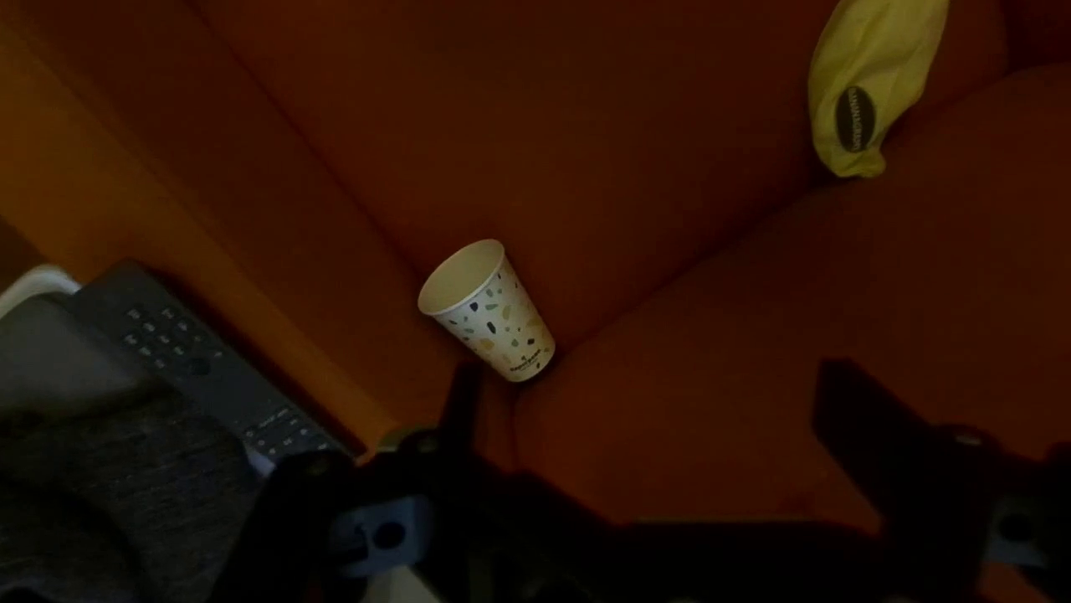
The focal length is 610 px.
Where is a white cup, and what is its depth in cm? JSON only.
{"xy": [502, 322], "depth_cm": 51.5}
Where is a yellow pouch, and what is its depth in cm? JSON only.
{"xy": [887, 54], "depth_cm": 47.7}
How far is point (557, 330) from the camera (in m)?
0.604
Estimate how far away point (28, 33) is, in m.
0.310
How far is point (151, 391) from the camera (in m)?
0.598
